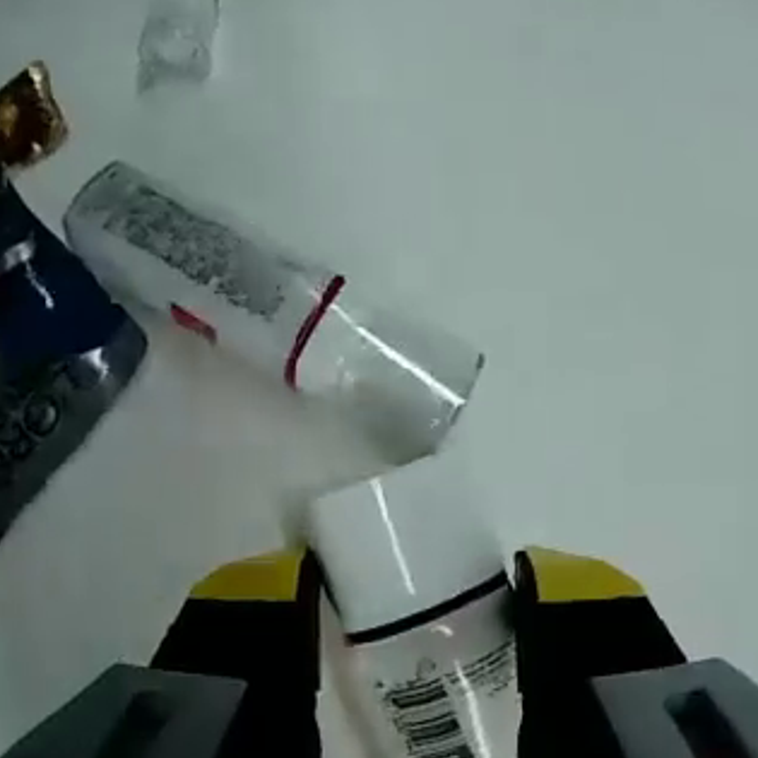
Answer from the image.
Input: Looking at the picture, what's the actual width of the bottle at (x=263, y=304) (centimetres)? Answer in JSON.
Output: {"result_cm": 2.8}
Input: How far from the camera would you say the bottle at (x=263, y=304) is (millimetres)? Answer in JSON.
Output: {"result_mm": 117}
